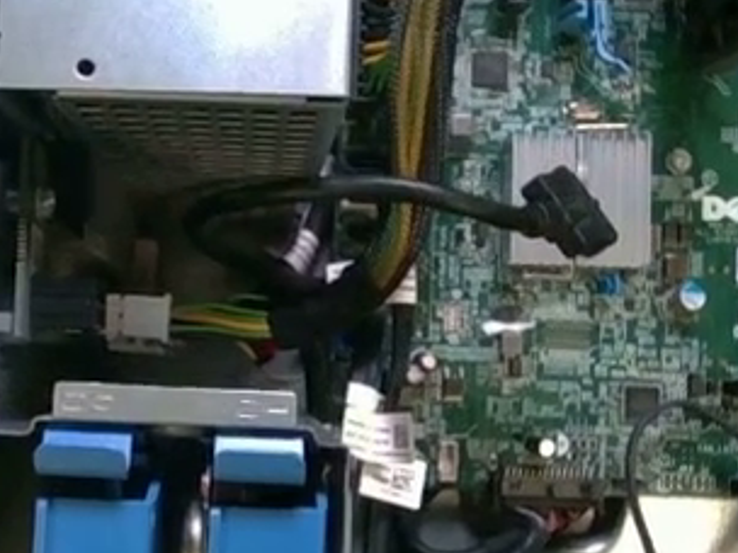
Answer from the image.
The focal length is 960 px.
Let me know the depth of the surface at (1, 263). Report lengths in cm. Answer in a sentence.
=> The z-distance from the camera to the surface at (1, 263) is 17.5cm.
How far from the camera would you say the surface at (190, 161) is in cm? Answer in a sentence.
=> The picture puts the surface at (190, 161) at a depth of 21.6cm.
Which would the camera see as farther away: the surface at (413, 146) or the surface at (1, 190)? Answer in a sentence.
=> Out of the surface at (413, 146) and the surface at (1, 190), the one further from the camera is the surface at (413, 146).
